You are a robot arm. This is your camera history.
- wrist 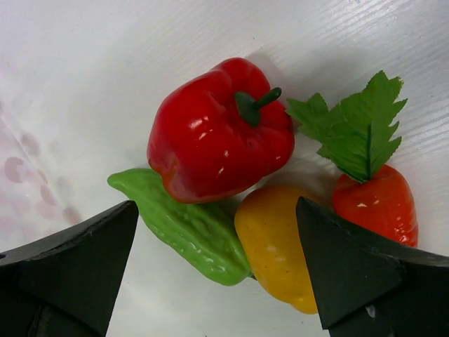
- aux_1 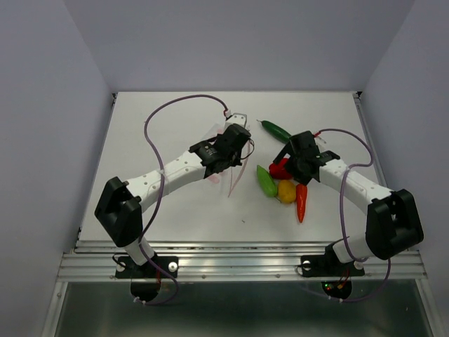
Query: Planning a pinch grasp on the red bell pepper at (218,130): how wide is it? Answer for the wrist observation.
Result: That'd be about 8.7 cm.
